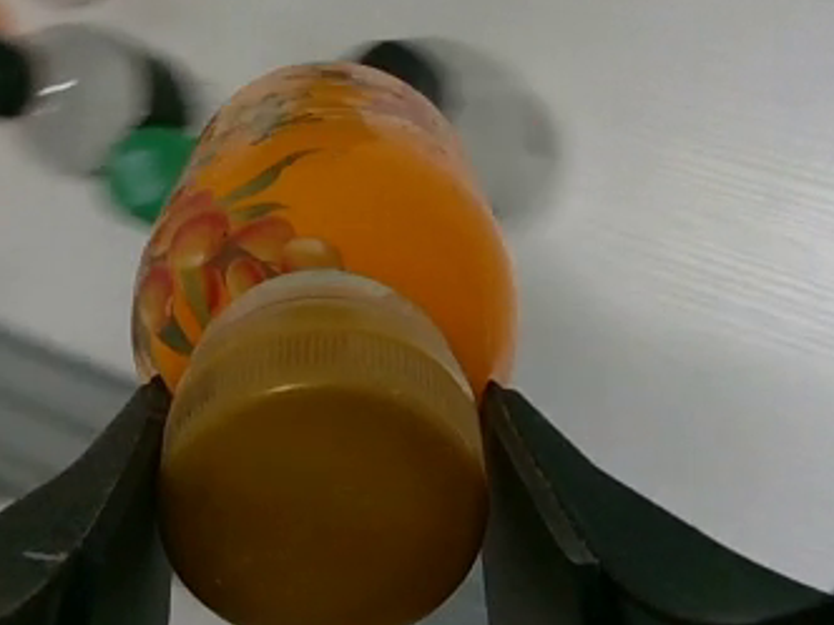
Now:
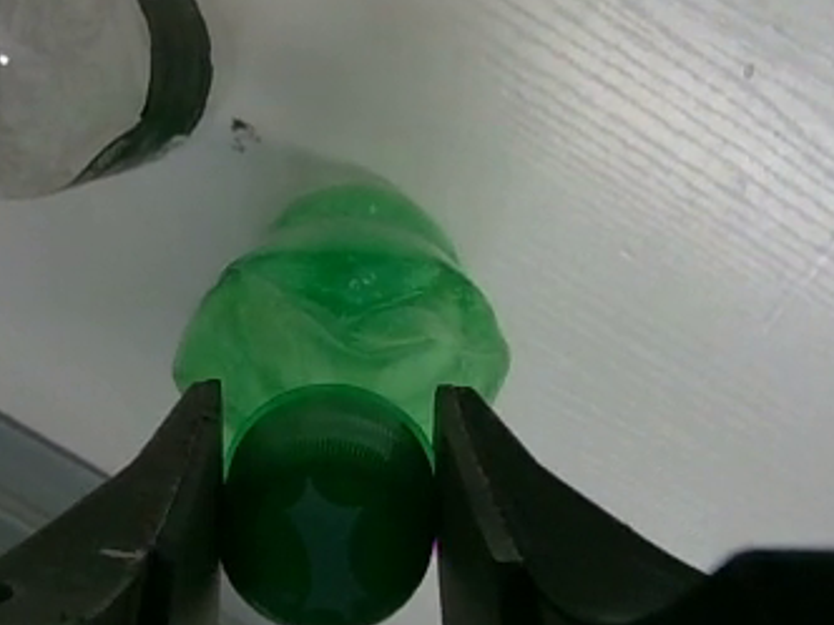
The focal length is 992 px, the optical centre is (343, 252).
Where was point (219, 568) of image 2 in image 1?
on the gripper
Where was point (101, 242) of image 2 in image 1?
hidden
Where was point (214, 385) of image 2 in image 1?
on the gripper
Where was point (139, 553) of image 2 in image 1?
on the gripper
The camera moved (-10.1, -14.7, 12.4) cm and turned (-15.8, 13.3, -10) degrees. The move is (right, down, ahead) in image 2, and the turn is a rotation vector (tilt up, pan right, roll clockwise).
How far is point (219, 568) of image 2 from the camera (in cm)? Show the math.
Same point in image 1: it moves with the camera, so can't triangulate
Estimated depth: about 12.5 cm
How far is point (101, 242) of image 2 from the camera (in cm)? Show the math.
Same point in image 1: hidden, so can't triangulate
Estimated depth: about 29.2 cm
